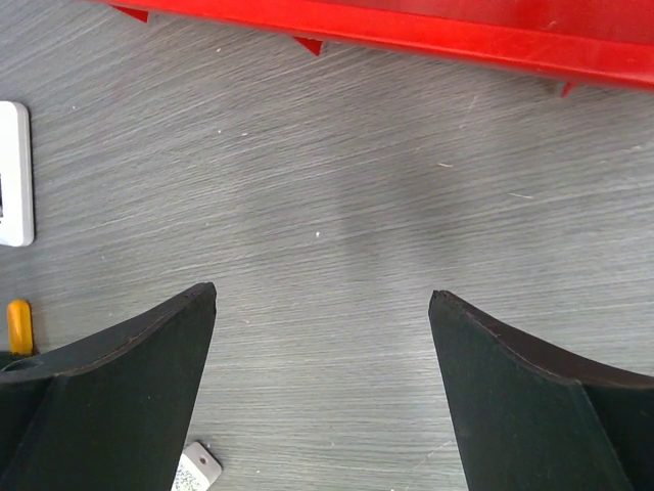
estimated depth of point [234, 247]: 30.6 centimeters
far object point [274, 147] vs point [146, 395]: point [274, 147]
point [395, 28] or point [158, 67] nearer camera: point [395, 28]
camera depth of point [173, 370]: 11.0 centimeters
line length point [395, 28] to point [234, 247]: 19.3 centimeters
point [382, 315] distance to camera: 27.2 centimeters
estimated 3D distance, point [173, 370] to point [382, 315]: 18.1 centimeters
